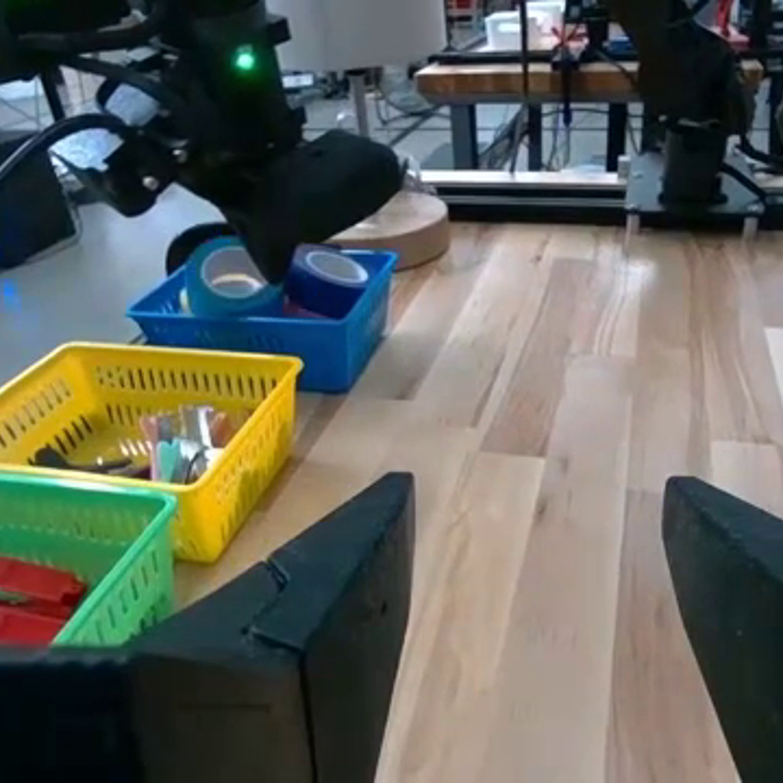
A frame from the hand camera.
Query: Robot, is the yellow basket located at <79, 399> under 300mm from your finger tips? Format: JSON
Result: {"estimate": false}
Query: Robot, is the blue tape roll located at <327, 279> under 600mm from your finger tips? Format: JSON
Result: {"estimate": true}
